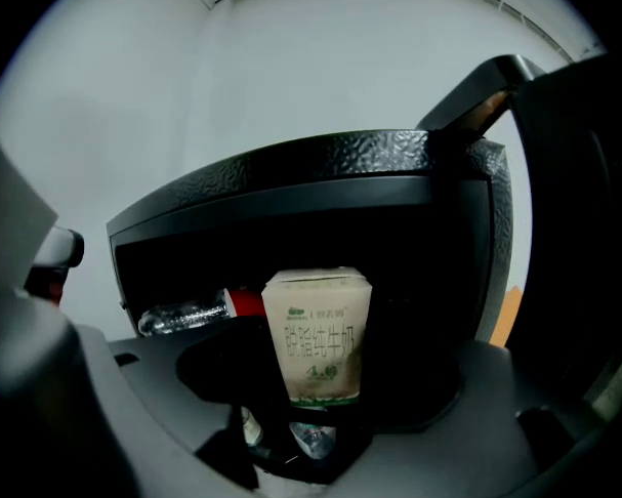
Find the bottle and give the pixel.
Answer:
[181,317]

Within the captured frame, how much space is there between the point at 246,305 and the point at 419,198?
20.0 centimetres

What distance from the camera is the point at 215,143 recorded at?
41.6 centimetres

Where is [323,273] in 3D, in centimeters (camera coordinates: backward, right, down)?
(-8.6, 0.7, 1.4)

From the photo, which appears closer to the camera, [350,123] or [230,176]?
[230,176]

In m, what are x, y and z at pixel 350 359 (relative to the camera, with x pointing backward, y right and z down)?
(-0.073, 0.022, 0.060)

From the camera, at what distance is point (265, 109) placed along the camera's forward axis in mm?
370

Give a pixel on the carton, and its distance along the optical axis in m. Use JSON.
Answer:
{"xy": [316, 337], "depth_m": 0.073}

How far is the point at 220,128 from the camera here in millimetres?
404

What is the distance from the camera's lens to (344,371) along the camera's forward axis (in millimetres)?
74

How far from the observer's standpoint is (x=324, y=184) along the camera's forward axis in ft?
0.196

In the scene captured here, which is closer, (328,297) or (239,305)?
(328,297)

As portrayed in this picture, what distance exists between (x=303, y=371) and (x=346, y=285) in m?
0.058

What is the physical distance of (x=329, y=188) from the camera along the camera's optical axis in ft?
0.196

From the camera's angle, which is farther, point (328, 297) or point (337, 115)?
point (337, 115)

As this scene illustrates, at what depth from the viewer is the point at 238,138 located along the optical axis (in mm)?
403

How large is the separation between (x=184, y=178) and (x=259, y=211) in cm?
5.5

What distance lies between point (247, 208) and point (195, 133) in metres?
0.651

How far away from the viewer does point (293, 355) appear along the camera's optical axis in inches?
2.95
